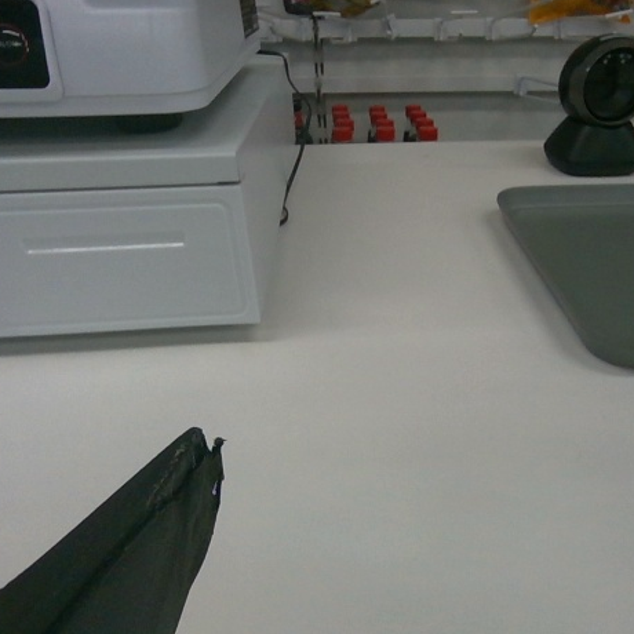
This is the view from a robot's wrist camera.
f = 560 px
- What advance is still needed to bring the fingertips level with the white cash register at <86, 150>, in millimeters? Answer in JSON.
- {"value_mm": 201}
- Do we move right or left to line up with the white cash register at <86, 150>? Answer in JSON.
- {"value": "left"}
